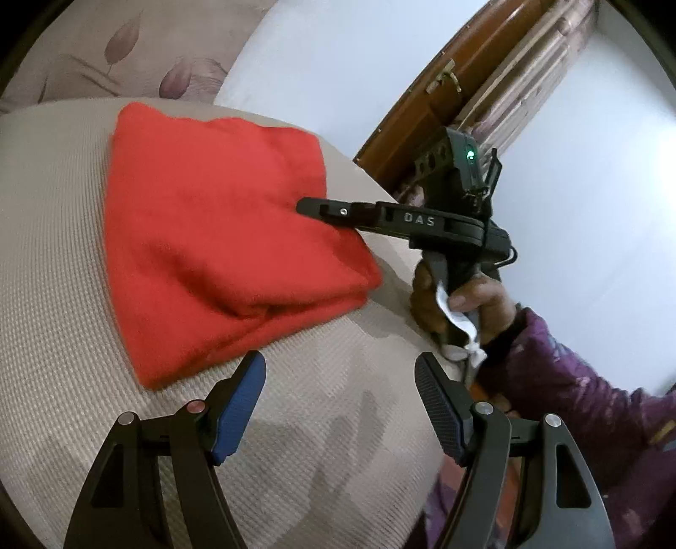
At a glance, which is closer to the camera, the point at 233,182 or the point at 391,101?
the point at 233,182

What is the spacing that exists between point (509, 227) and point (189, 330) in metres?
1.679

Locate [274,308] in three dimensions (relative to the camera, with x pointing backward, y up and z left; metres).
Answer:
(-0.146, -0.014, 0.037)

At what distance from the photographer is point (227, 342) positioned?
115mm

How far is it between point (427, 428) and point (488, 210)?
0.585 feet

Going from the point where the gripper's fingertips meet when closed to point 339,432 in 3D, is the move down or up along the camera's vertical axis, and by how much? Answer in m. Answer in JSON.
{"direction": "down", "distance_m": 0.049}

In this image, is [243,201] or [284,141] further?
[284,141]

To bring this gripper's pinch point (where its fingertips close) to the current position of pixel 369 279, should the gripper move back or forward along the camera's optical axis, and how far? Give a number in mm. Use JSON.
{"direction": "forward", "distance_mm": 72}

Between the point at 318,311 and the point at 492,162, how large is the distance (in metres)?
1.266

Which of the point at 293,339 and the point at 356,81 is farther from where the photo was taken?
the point at 356,81

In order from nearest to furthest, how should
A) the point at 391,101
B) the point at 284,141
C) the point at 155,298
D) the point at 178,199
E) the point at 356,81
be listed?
the point at 155,298
the point at 178,199
the point at 284,141
the point at 356,81
the point at 391,101

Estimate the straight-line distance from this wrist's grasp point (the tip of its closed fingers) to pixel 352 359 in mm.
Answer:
48

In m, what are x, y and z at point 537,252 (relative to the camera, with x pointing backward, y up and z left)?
(-1.234, 0.194, -1.218)

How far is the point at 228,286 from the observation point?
115 millimetres

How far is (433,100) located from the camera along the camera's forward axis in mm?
759

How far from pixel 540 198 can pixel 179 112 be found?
5.622 feet

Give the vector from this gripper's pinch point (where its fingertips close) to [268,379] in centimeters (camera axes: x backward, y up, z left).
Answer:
(0.2, -1.6, 3.7)

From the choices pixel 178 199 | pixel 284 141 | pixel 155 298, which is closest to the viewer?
pixel 155 298

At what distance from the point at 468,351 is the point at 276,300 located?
0.624ft

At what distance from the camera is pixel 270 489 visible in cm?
8.7

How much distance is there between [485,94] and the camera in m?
0.732

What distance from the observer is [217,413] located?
0.224 feet

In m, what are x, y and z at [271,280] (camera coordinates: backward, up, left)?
(-0.135, 0.002, 0.035)

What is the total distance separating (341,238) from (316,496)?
175 millimetres

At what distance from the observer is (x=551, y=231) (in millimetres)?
1149

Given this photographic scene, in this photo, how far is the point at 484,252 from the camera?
0.179 meters

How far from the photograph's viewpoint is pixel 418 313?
25.0 cm
